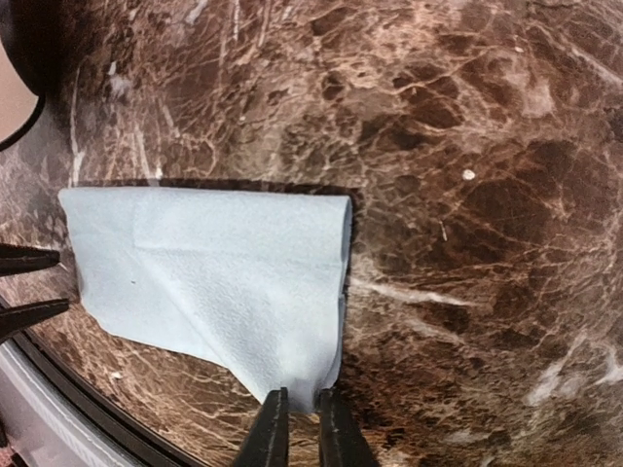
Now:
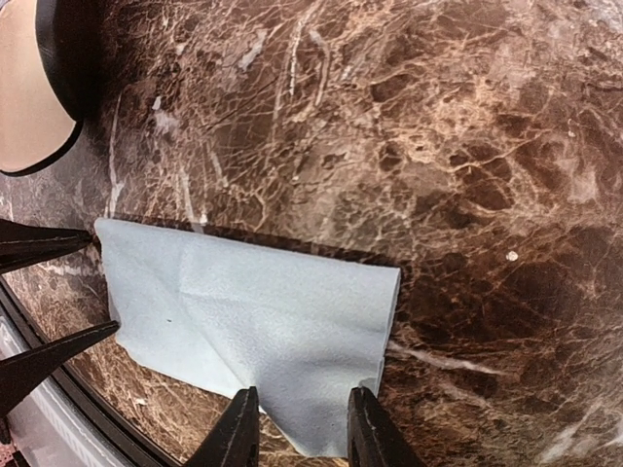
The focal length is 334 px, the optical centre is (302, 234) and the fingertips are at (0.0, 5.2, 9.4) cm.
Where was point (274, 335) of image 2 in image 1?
[226, 282]
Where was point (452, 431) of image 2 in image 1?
[426, 374]
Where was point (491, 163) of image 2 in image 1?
[436, 83]
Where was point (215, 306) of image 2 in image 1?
[168, 258]
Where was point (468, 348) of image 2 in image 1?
[433, 278]
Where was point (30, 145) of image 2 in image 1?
out of view
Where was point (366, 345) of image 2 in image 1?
[322, 282]
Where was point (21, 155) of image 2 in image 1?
out of view
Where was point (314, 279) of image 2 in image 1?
[261, 215]
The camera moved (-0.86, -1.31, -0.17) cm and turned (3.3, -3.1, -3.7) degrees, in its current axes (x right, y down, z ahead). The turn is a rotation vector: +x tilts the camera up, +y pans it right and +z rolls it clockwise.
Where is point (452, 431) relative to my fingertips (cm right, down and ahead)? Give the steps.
Match in image 1: (426, 374)
Lens distortion: too large to triangulate
Depth ≈ 8.3 cm
Right of the camera ≈ 4.6 cm
Down from the camera ≈ 6.1 cm
From the fingertips = (right, down, depth) − fingertips = (4.6, 6.1, 8.3) − (0.0, 5.2, 9.4) = (4.6, 0.9, -1.1) cm
Would the fingertips close on that exact spot? maybe
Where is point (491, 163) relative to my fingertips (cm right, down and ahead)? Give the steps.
Match in image 1: (436, 83)
Lens distortion: too large to triangulate
Depth ≈ 7.4 cm
Right of the camera ≈ 4.8 cm
Down from the camera ≈ -1.8 cm
From the fingertips = (right, down, depth) − fingertips = (4.8, -1.8, 7.4) − (0.0, 5.2, 9.4) = (4.8, -7.0, -2.0) cm
Would the fingertips close on that exact spot? no
